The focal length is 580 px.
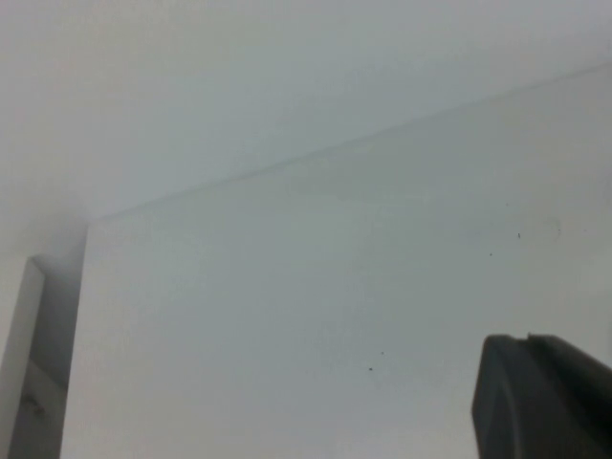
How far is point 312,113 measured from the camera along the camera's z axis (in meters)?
0.553

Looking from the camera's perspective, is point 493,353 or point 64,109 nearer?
point 493,353

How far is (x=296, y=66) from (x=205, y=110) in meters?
0.092

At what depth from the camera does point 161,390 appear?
16.45 inches

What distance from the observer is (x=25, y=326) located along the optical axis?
558 millimetres

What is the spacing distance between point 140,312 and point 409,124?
31.6cm

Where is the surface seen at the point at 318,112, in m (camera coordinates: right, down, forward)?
(0.018, -0.120, 0.554)

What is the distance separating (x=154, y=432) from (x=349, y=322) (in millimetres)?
155

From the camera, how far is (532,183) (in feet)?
1.612

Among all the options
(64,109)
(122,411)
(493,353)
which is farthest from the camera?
(64,109)

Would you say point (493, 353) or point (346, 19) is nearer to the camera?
point (493, 353)

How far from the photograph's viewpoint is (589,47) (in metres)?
0.570

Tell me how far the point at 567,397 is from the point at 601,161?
46.9 cm

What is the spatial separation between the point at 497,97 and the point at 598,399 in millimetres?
542

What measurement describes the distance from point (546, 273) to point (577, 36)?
273 millimetres

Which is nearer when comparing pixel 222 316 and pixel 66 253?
pixel 222 316

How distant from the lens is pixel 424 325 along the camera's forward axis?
1.346ft

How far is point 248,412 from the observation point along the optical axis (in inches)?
15.37

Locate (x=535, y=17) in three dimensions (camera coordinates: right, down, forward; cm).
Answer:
(21.8, -20.4, 54.3)

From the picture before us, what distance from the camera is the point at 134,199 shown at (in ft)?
1.874

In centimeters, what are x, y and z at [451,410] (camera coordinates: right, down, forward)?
(9.4, 10.8, 36.3)

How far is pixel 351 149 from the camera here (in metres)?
0.573

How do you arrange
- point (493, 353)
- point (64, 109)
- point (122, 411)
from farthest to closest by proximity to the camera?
point (64, 109), point (122, 411), point (493, 353)
